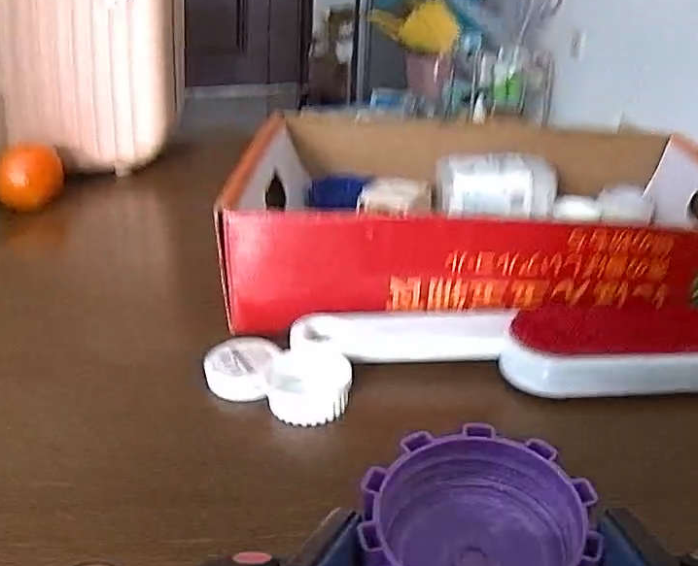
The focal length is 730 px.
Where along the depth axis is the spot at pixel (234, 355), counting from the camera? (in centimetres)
35.2
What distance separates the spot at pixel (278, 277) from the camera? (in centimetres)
36.9
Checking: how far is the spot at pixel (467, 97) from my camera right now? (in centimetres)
225.9
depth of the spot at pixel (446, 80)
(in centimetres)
245.2
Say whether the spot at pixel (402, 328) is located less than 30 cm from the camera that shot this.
no
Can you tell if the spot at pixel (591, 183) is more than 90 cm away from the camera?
no
